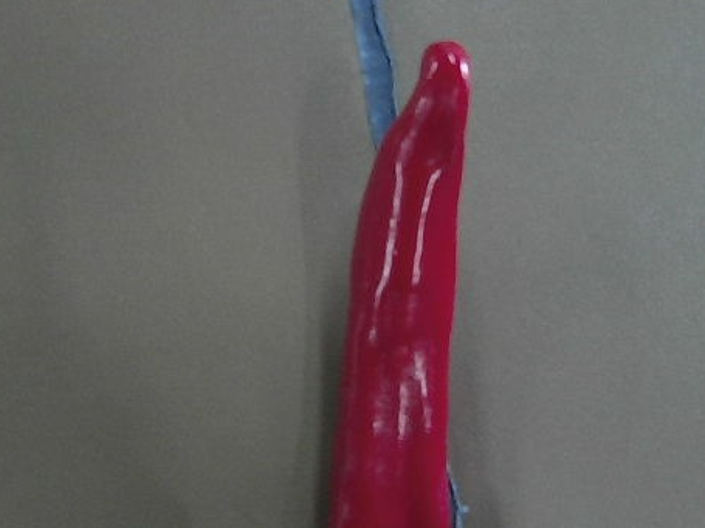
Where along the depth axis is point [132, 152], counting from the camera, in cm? 18.5 cm
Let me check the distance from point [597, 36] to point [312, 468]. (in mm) 141 mm
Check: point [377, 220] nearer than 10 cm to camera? no
